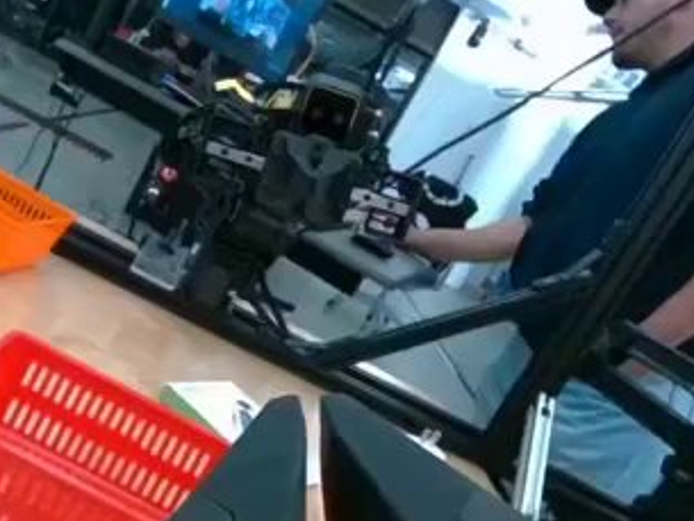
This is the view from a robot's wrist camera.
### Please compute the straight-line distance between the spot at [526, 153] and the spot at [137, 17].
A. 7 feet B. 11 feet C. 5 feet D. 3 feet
B

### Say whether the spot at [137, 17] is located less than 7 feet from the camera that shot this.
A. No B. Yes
B

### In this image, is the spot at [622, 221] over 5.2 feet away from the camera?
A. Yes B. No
B

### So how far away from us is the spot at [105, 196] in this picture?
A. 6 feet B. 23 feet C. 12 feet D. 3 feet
C

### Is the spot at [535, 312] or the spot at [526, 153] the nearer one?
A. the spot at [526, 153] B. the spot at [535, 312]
B

